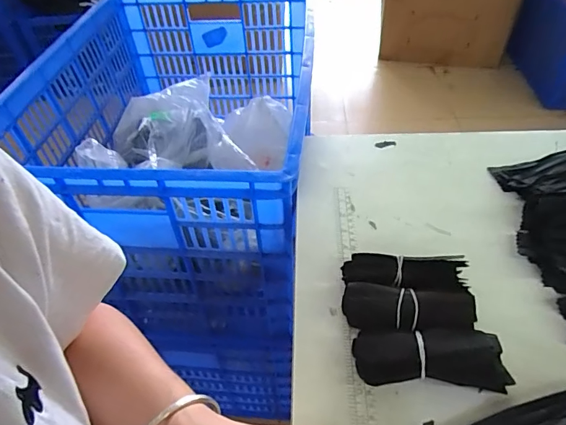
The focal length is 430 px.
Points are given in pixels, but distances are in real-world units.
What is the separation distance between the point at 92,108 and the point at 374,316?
789 millimetres

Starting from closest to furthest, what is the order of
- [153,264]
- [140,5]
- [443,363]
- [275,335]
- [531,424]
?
[531,424] < [443,363] < [153,264] < [275,335] < [140,5]

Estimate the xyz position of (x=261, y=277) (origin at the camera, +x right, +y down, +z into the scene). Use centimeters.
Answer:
(-3.5, 10.4, 68.1)

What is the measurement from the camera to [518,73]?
2.31 metres

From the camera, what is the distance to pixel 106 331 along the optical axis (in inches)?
14.12

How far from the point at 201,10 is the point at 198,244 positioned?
0.69m

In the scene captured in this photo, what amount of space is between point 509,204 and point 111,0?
3.285 feet

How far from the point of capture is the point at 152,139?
34.47 inches

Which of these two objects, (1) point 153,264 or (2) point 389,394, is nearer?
(2) point 389,394

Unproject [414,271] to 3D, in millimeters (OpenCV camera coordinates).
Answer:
(130, 58, 422)

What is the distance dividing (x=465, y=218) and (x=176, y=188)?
356 mm

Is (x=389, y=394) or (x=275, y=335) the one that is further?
(x=275, y=335)

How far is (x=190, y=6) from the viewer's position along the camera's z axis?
1046 mm

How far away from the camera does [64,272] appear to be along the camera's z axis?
0.954 feet

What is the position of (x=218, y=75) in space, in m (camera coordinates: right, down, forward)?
(-0.177, -0.376, 1.167)

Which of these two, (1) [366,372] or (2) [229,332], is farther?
(2) [229,332]

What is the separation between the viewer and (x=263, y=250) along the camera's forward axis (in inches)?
24.82

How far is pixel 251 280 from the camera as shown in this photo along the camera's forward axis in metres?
0.69

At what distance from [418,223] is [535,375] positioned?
0.640 ft

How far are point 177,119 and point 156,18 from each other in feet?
1.00

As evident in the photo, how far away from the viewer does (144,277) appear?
0.72 metres

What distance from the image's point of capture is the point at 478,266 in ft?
1.50

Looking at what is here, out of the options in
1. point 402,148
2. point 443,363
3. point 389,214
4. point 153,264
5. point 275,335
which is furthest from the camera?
point 275,335
